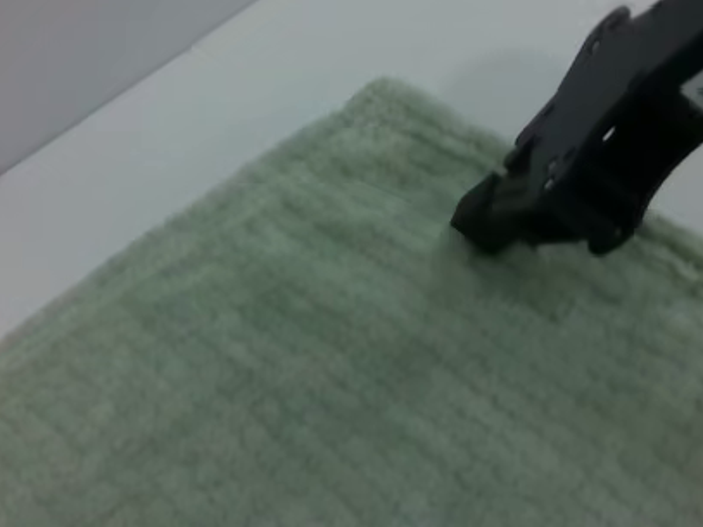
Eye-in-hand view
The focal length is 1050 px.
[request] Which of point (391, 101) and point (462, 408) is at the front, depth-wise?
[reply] point (462, 408)
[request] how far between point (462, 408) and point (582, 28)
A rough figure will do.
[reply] 195 millimetres
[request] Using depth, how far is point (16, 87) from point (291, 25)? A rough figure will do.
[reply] 125 millimetres
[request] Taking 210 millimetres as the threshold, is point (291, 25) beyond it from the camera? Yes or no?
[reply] yes
